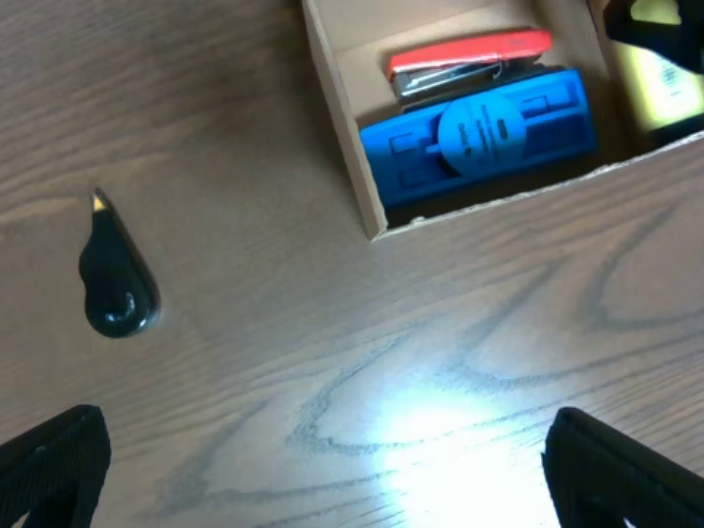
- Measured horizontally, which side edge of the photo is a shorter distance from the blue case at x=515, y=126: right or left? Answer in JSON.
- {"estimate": "right"}
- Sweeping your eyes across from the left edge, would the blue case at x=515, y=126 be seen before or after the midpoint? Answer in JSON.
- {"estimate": "after"}
